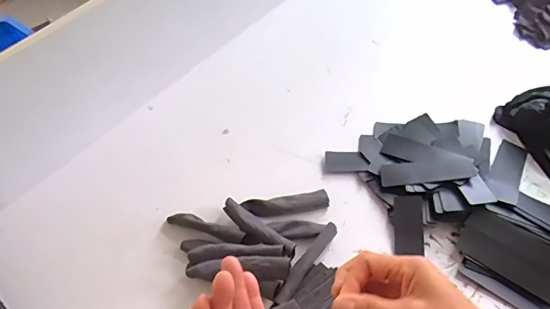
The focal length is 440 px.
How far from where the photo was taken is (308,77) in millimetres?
945

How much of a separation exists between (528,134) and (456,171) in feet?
0.60

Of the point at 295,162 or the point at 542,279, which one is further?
the point at 295,162

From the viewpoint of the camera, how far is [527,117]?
0.79 metres

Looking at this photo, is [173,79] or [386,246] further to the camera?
[173,79]

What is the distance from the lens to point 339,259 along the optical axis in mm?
705

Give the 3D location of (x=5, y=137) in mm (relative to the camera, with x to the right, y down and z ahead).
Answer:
(-508, -32, 825)

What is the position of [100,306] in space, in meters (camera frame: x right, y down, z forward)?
(-0.273, 0.239, 0.685)

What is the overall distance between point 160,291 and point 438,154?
0.52 meters

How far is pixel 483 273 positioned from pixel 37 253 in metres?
0.73

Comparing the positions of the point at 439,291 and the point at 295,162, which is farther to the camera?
the point at 295,162

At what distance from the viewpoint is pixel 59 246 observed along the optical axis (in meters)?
0.76

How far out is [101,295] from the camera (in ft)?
2.28

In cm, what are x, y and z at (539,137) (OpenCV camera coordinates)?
(47.7, -3.1, 78.8)

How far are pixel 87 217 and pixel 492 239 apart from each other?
67.7 cm

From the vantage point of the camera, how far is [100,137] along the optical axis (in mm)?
897

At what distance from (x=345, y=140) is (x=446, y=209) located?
22.5 cm

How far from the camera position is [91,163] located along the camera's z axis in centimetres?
86.0

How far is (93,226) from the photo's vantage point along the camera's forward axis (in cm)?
77.0

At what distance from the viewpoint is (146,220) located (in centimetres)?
76.4

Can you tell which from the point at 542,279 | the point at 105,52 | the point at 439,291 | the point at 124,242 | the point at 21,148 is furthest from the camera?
the point at 105,52

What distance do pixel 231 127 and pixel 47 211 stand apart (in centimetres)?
37.8

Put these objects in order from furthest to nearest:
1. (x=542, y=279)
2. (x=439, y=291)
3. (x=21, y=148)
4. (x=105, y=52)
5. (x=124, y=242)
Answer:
(x=105, y=52)
(x=21, y=148)
(x=124, y=242)
(x=542, y=279)
(x=439, y=291)
